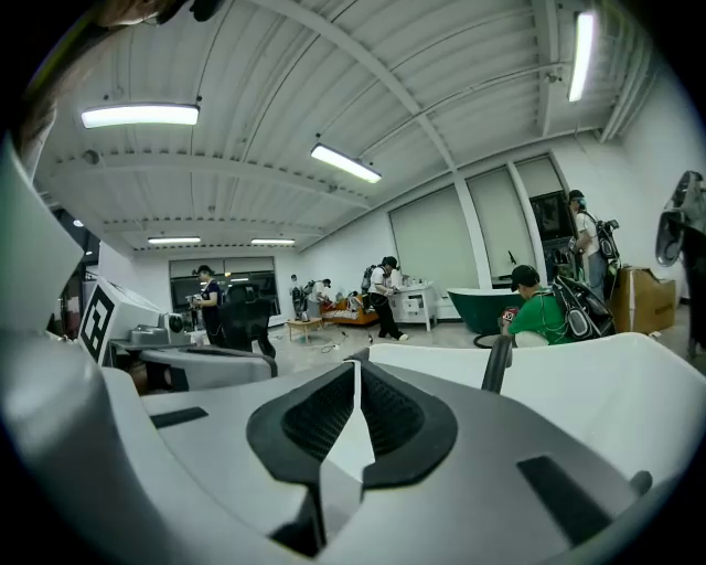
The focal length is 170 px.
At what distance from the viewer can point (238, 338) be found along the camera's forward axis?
1205 millimetres

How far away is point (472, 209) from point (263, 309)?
10.865ft

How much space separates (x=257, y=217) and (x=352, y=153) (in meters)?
2.494

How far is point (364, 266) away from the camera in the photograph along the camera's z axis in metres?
4.017

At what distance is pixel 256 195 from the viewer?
2513 mm

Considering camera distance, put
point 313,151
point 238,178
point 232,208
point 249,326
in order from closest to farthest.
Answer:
1. point 249,326
2. point 313,151
3. point 238,178
4. point 232,208

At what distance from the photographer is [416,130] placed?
1.691 meters

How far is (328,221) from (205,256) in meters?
3.795

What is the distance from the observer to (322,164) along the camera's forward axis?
218.7 centimetres

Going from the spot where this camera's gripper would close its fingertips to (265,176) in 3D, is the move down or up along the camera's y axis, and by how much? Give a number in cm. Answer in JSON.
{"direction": "up", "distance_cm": 149.7}

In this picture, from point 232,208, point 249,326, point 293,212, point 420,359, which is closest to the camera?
point 420,359

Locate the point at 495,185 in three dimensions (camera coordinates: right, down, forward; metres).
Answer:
(2.363, -1.591, 2.075)

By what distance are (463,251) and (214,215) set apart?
488.6cm

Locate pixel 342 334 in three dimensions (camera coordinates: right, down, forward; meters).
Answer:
(-0.266, 1.120, 3.299)

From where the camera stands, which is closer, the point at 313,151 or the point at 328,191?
the point at 313,151

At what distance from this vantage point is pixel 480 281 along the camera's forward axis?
7.786 feet

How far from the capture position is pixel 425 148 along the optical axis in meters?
2.034

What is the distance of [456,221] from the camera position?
2.657 meters

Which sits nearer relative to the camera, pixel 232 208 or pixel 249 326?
pixel 249 326

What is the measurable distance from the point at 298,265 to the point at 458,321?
484.2cm

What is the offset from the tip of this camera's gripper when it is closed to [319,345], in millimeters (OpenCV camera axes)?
(-644, 1131, 2734)

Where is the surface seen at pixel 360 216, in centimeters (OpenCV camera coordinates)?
(11.6, -158.6, 399.2)

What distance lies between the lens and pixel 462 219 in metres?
2.575

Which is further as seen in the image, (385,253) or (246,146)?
(385,253)

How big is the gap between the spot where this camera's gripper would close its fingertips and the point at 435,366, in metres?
0.744

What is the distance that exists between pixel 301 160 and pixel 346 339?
302.1 centimetres

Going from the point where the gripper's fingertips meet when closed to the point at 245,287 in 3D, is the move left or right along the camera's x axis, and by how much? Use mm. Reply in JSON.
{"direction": "left", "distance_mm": 916}
